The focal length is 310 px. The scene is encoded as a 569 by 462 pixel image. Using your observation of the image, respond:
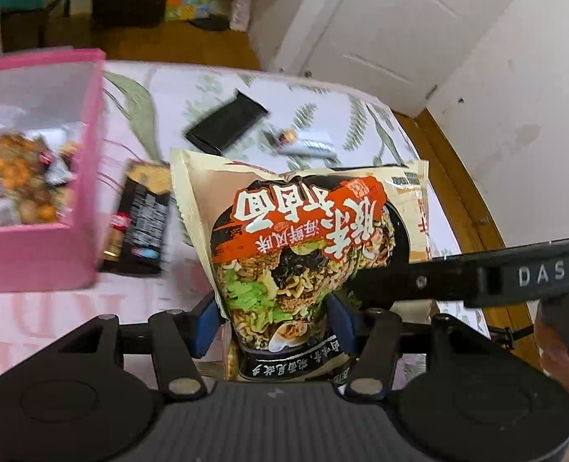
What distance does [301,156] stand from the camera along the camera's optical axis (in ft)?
1.340

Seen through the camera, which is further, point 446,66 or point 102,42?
point 446,66

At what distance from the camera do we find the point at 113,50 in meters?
1.013

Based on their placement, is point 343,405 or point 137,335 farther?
point 137,335

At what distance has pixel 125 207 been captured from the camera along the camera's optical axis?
0.876ft

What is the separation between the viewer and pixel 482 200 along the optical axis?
4.567ft

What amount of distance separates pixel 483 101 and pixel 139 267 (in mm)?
1744

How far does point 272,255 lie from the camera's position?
14.4 cm

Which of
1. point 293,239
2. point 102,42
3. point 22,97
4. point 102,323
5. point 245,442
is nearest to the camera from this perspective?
point 245,442

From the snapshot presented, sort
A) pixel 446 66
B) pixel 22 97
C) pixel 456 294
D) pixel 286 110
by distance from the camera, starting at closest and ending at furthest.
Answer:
pixel 456 294 → pixel 22 97 → pixel 286 110 → pixel 446 66

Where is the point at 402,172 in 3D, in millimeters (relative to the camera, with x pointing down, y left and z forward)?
(-39, -78, 193)

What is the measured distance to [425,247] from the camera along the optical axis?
7.47 inches

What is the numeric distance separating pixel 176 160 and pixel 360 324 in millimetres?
111

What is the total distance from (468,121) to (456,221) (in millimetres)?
571

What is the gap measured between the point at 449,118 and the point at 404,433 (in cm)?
186.2

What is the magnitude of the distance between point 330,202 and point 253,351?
0.085 metres

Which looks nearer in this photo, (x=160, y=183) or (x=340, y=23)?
(x=160, y=183)

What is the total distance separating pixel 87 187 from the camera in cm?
20.4

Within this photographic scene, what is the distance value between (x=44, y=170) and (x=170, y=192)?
135mm

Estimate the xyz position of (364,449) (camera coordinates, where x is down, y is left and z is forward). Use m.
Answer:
(0.039, -0.015, 0.044)

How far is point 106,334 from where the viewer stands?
8.0 centimetres

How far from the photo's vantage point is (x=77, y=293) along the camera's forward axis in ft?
0.733

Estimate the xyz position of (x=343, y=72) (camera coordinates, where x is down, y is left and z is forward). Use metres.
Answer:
(-0.762, -0.293, 1.343)
